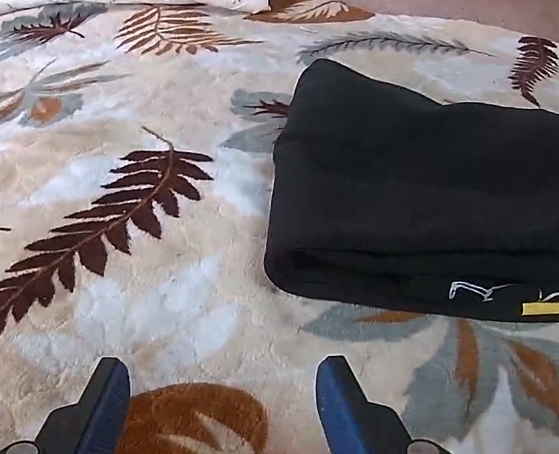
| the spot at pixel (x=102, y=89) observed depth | 349 mm. |
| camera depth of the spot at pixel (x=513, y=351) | 201 mm. |
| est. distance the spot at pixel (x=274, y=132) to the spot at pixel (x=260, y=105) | 39 mm. |
